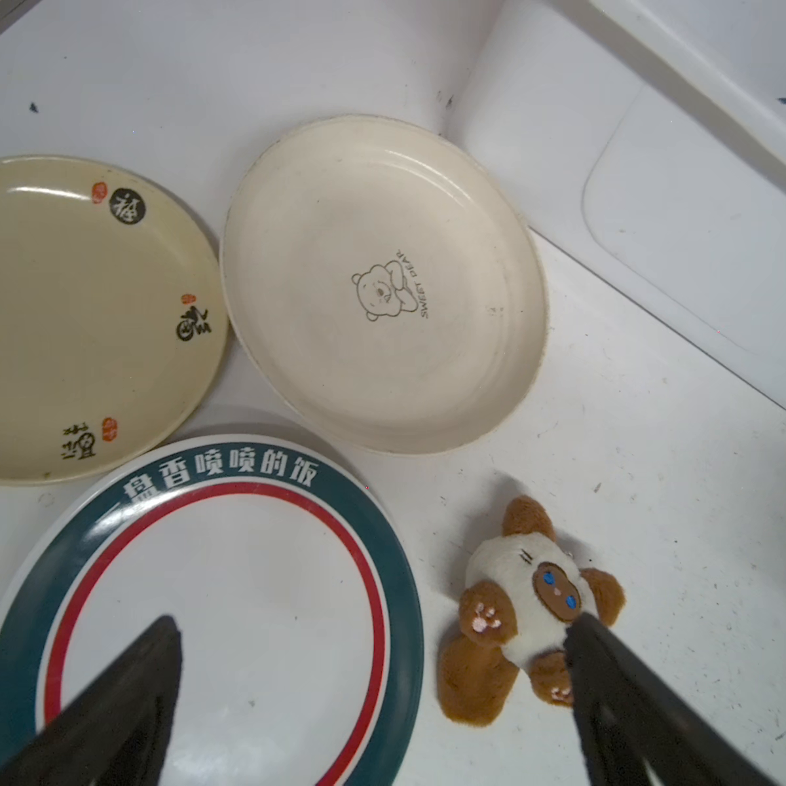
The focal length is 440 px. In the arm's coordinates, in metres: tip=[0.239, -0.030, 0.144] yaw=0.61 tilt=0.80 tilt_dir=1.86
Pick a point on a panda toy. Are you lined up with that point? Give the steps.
Panda toy: pixel (527, 606)
Where the gripper would land if it went straight down: (281, 573)
Gap right in the image ≈ 0.116 m
Gap up in the image ≈ -0.014 m
Image right, in the arm's axes = (cos(yaw), sin(yaw)) = (cos(0.61), sin(0.61)) = (0.820, 0.573)
Image up, in the arm's axes = (-sin(yaw), cos(yaw)) = (-0.573, 0.820)
Move = gap right × image right + gap up × image up = 0.116 × (0.820, 0.573) + (-0.014) × (-0.573, 0.820) = (0.103, 0.055) m
New position = tip + move = (0.239, -0.030) + (0.103, 0.055) = (0.342, 0.025) m
Length of the move = √(0.103² + 0.055²) = 0.117 m
Lined up (within 0.02 m)? 0.117 ≥ 0.02, so no
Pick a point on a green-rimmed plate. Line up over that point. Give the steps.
Green-rimmed plate: pixel (223, 599)
Where the gripper would land if it went straight down: (281, 573)
Gap right in the image ≈ -0.026 m
Gap up in the image ≈ -0.010 m
Image right, in the arm's axes = (cos(yaw), sin(yaw)) = (cos(0.61), sin(0.61)) = (0.820, 0.573)
Image up, in the arm's axes = (-sin(yaw), cos(yaw)) = (-0.573, 0.820)
Move = gap right × image right + gap up × image up = -0.026 × (0.820, 0.573) + (-0.010) × (-0.573, 0.820) = (-0.016, -0.023) m
New position = tip + move = (0.239, -0.030) + (-0.016, -0.023) = (0.223, -0.053) m
Length of the move = √((-0.016)² + (-0.023)²) = 0.028 m
Lined up before moving (within 0.02 m)? 0.028 ≥ 0.02, so no
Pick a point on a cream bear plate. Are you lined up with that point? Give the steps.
Cream bear plate: pixel (386, 286)
Where the gripper would land if it went straight down: (281, 573)
Gap right in the image ≈ 0.055 m
Gap up in the image ≈ 0.154 m
Image right, in the arm's axes = (cos(yaw), sin(yaw)) = (cos(0.61), sin(0.61)) = (0.820, 0.573)
Image up, in the arm's axes = (-sin(yaw), cos(yaw)) = (-0.573, 0.820)
Move = gap right × image right + gap up × image up = 0.055 × (0.820, 0.573) + 0.154 × (-0.573, 0.820) = (-0.043, 0.158) m
New position = tip + move = (0.239, -0.030) + (-0.043, 0.158) = (0.196, 0.128) m
Length of the move = √((-0.043)² + 0.158²) = 0.164 m
Lined up (within 0.02 m)? 0.164 ≥ 0.02, so no
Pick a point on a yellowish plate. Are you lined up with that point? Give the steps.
Yellowish plate: pixel (31, 321)
Where the gripper would land if it went straight down: (281, 573)
Gap right in the image ≈ -0.124 m
Gap up in the image ≈ 0.109 m
Image right, in the arm's axes = (cos(yaw), sin(yaw)) = (cos(0.61), sin(0.61)) = (0.820, 0.573)
Image up, in the arm's axes = (-sin(yaw), cos(yaw)) = (-0.573, 0.820)
Move = gap right × image right + gap up × image up = -0.124 × (0.820, 0.573) + 0.109 × (-0.573, 0.820) = (-0.164, 0.018) m
New position = tip + move = (0.239, -0.030) + (-0.164, 0.018) = (0.075, -0.012) m
Length of the move = √((-0.164)² + 0.018²) = 0.165 m
Lined up (within 0.02 m)? 0.165 ≥ 0.02, so no
